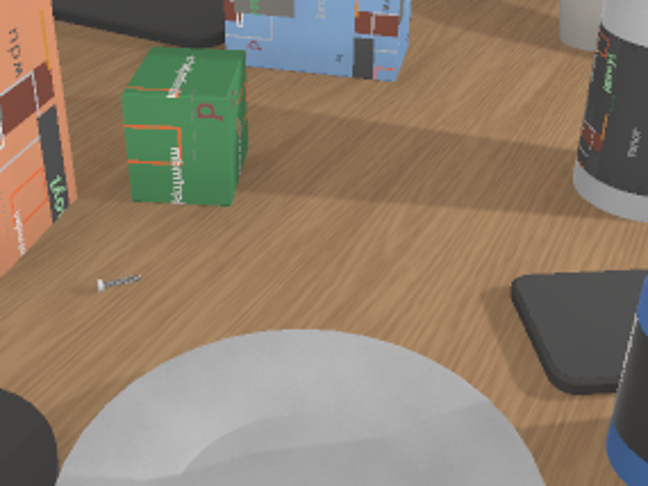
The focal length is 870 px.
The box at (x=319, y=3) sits 56.4 cm from the camera.
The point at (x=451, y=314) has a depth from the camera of 38.4 cm.
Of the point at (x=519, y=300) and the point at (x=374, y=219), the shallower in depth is the point at (x=519, y=300).
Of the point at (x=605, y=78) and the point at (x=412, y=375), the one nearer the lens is the point at (x=412, y=375).
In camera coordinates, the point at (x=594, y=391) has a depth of 34.3 cm.
